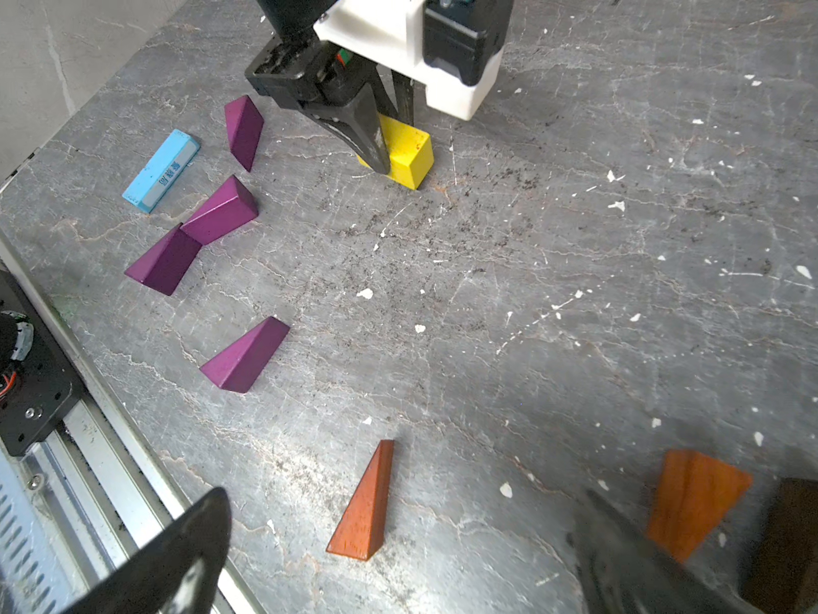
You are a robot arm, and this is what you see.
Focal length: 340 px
(1) How far the fingers are from the orange wedge seen at (364,505), in inches? Digits only.
Solution: 4.7
(2) What forward distance along the gripper's pointing direction separates the fingertips from the brown wedge seen at (816,542), in inches? Digits only.
Solution: 1.4
(3) What left/right and up/down correction puts the brown wedge seen at (816,542) dead ahead of the jaws, in inches? Digits only. Use signs: + is right and down.
Solution: [+7.3, +2.8]
(4) need to line the fingers up with the light-blue bar, which way, left or right?
Solution: left
(5) which way in the cam pic up or down so the jaws face the light-blue bar
Solution: up
